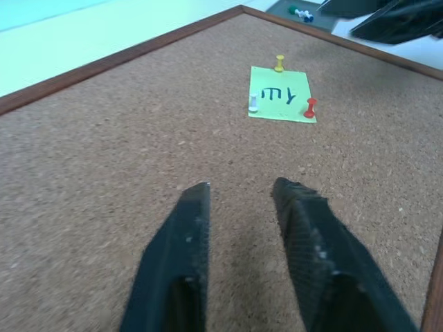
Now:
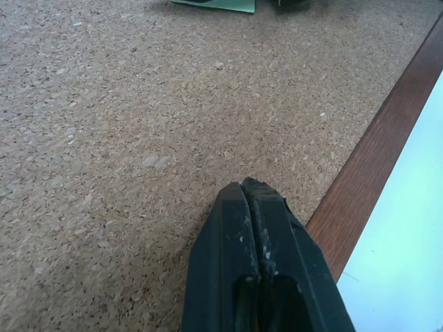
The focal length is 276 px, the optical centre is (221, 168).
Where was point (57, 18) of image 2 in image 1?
[164, 138]
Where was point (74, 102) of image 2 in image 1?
hidden
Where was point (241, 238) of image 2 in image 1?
on the gripper
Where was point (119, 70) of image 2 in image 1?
[223, 181]
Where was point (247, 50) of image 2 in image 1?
[320, 153]
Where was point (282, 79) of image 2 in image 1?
[356, 179]
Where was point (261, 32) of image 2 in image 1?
[327, 136]
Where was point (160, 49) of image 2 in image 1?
[250, 159]
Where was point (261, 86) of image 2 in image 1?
[341, 187]
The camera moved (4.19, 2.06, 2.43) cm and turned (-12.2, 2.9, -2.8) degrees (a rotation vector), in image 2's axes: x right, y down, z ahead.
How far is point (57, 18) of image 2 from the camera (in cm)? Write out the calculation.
Match in image 1: (164, 138)
Lens distortion: small
Corrected for the turn = (164, 138) rotated by (12.2, -2.9, 2.8) degrees = (149, 72)
Shift in x = 149 - 57 = 92 px
Pixels from centre = 149 - 221 = -72 px
Depth = (focal length * move right - pixels from centre * move ahead) / shift = (276 * 4.19 - (-72) * 2.43) / 92 = (1156.44 - (-174.96)) / 92 = 1331.4 / 92 = 14.5 cm
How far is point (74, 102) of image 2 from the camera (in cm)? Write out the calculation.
Match in image 1: hidden, so can't triangulate
Depth by eye ≈ 11.7 cm
